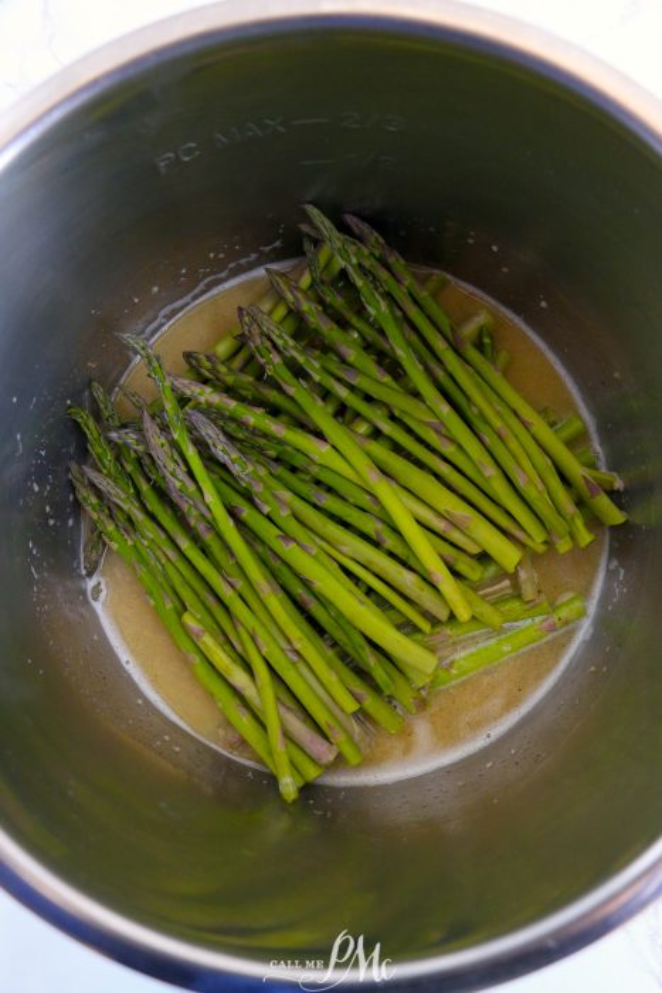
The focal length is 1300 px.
The asparagus spear at <236, 538>, length end to end? Use cm. Tell me briefly. around 17cm
